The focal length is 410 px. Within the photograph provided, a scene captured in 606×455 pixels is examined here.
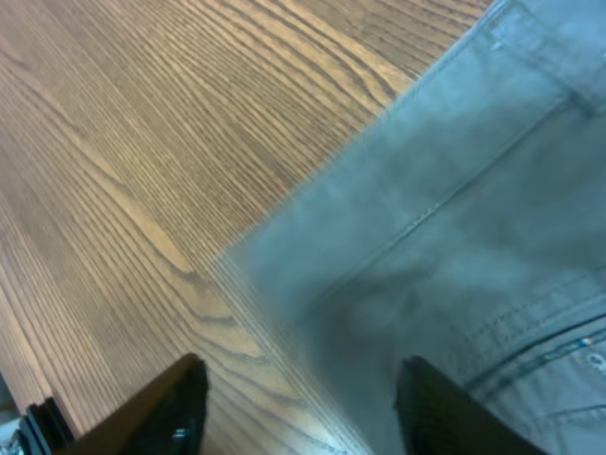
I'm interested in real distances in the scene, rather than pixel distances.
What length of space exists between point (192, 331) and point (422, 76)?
0.200m

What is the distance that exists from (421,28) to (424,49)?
0.010m

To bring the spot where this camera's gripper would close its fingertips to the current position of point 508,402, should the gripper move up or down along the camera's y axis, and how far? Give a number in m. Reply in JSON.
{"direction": "down", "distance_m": 0.037}

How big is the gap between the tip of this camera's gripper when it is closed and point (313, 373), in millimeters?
127

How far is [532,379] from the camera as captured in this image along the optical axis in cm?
16.3

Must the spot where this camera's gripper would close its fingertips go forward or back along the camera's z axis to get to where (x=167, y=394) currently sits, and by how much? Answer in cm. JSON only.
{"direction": "back", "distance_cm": 2.4}

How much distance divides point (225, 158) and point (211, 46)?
0.070 meters

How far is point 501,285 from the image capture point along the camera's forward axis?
0.549 feet

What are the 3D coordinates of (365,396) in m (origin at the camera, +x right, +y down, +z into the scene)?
(0.030, 0.082, 0.199)

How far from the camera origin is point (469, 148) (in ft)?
0.571

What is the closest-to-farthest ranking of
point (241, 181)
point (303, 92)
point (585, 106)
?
point (585, 106)
point (303, 92)
point (241, 181)

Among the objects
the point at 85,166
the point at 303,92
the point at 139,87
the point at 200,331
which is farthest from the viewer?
the point at 85,166

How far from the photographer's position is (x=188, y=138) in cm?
26.0

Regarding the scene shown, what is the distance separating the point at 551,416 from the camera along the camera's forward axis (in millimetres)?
161

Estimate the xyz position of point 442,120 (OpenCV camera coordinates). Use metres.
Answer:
(0.061, -0.047, 0.179)

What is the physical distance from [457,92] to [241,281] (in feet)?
0.493

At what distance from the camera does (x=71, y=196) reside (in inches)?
13.05

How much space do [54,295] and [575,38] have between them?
39.4cm

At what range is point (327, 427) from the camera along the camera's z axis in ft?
0.699

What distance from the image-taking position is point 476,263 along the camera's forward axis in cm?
17.2

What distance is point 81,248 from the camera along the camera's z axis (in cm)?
32.6

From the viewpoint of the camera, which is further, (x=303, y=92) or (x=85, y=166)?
(x=85, y=166)

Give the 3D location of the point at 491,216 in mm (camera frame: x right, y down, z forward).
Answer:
(78, -5, 170)

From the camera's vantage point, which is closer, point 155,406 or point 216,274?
point 155,406

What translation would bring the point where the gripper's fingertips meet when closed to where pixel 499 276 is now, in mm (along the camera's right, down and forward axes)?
(81, -15, 73)

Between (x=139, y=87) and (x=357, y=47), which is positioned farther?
(x=139, y=87)

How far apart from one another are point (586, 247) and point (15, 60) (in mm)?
461
